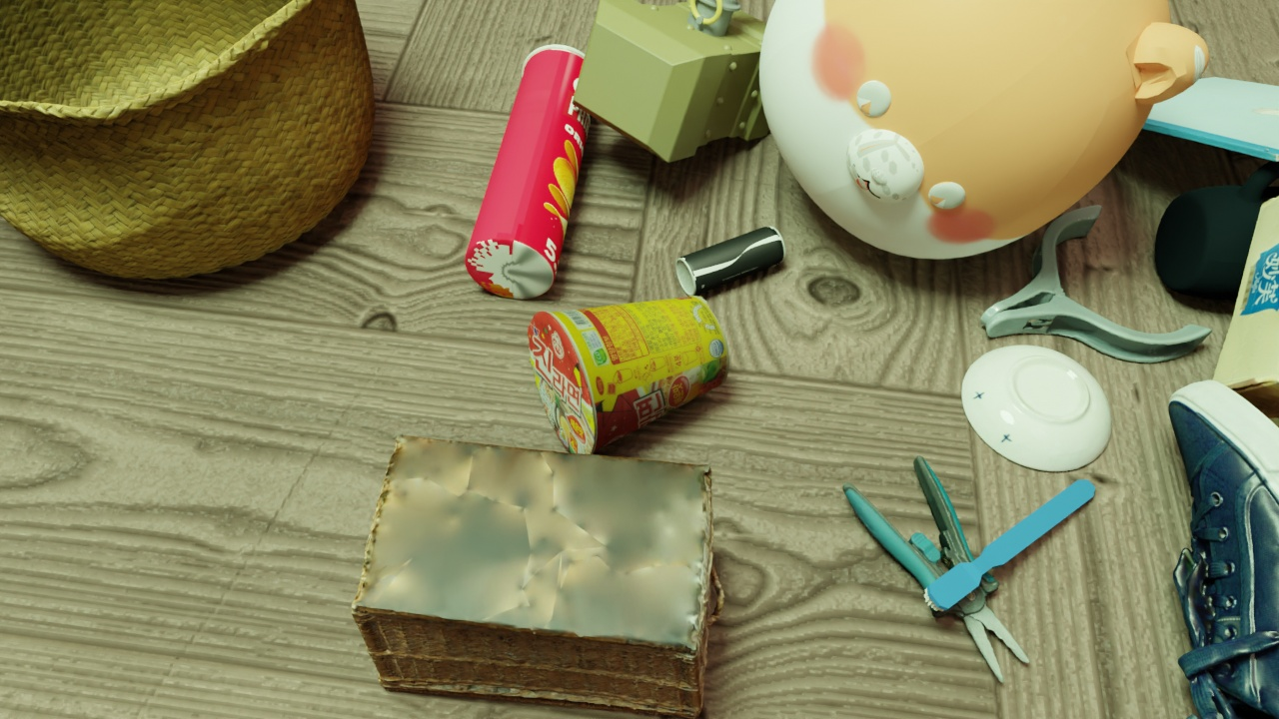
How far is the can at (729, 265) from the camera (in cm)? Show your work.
Edges: (677, 279), (783, 240)
True span across the view ≈ 8.7 cm
Span in pixels = √((783 - 677)² + (279 - 240)²) = 113 px
Focal length ≈ 920 px
Depth = focal length × true span / span in pixels = 920 × 8.7 / 113 = 70.8 cm
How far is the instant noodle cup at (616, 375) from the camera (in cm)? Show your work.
Edges: (530, 358), (729, 358)
True span across the view ≈ 13.3 cm
Span in pixels = 729 - 530 = 199 px
Depth = focal length × true span / span in pixels = 920 × 13.3 / 199 = 61.5 cm
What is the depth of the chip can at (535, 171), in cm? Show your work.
Edges: (568, 46), (501, 296)
True span across the view ≈ 20.7 cm
Span in pixels = √((568 - 501)² + (296 - 46)²) = 259 px
Depth = focal length × true span / span in pixels = 920 × 20.7 / 259 = 73.5 cm
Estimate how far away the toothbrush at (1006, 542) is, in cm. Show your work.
Edges: (929, 604), (1091, 482)
True span across the view ≈ 12.7 cm
Span in pixels = √((1091 - 929)² + (604 - 482)²) = 203 px
Depth = focal length × true span / span in pixels = 920 × 12.7 / 203 = 57.6 cm
